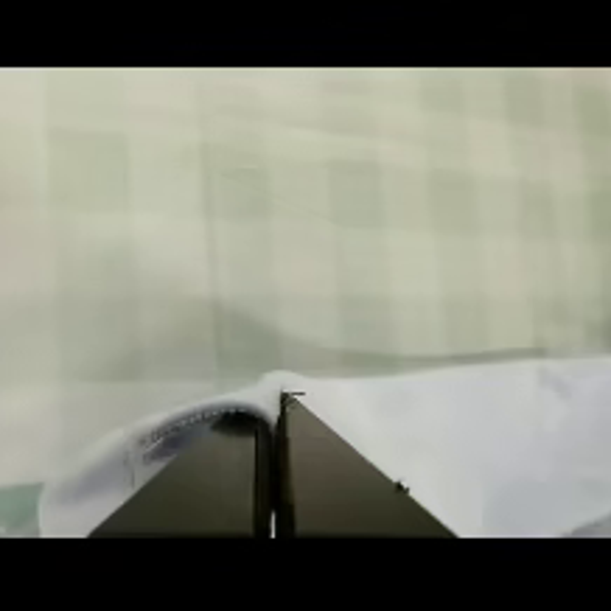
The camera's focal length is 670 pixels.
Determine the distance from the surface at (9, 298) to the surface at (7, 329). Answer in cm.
Roughly 1.4 cm

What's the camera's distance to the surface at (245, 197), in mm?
Roughly 368 mm

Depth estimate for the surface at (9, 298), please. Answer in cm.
Roughly 29.9 cm

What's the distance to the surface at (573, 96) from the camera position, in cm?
Roughly 51.7 cm

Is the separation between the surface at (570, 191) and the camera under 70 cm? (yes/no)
Yes

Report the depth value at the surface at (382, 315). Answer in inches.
Roughly 15.9 in

